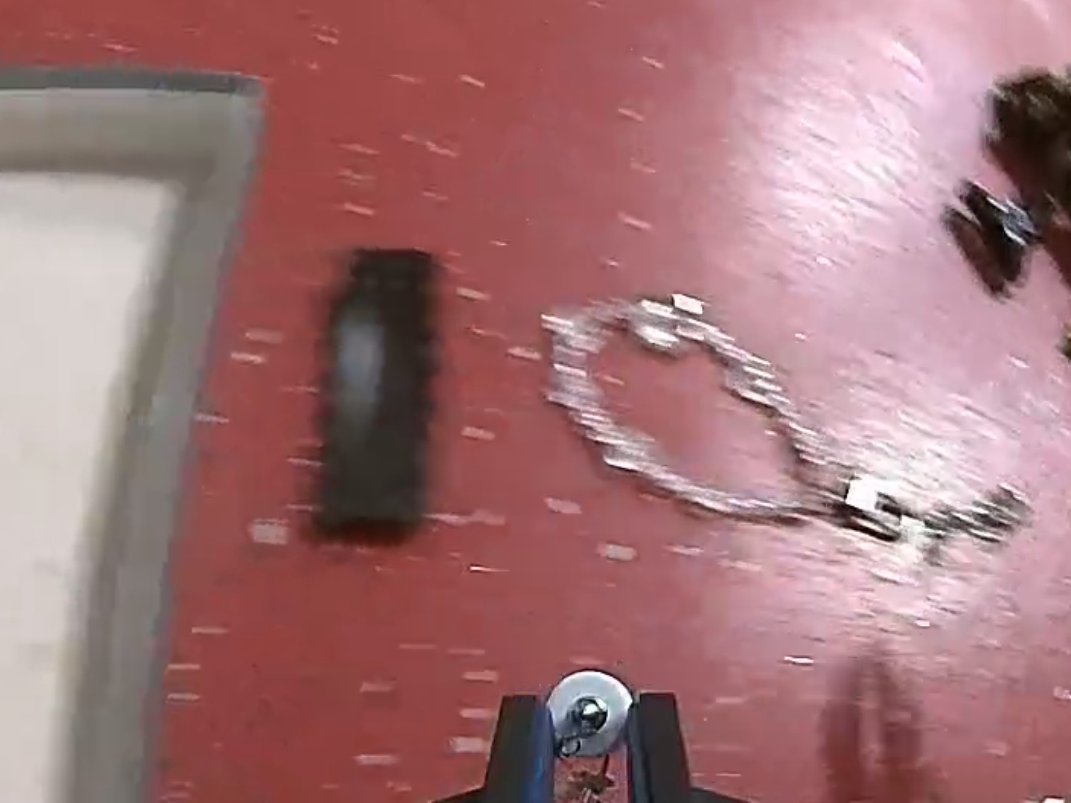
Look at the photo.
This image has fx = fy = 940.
In the camera's frame, what displacement brings the small silver earring @ (x=587, y=710) to where the black barrette @ (x=378, y=416) is? Give left/right, up/down and forward/back. Answer in cm. Use signs: + is right and down and forward.
Answer: -5.3, -4.7, 10.9
Does the black barrette @ (x=378, y=416) come in narrower than 1.4 cm?
Answer: nope
